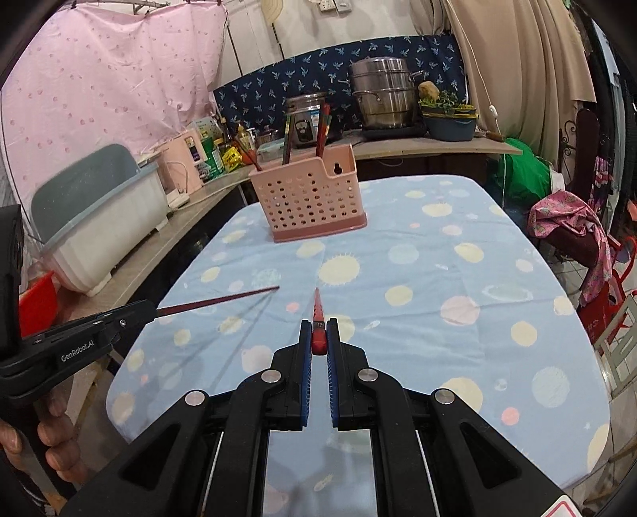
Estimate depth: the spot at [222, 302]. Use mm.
367
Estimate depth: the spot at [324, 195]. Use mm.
410
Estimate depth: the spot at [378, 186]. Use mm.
581
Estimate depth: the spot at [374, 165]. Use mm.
857
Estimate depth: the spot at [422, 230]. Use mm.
384
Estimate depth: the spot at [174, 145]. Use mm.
719
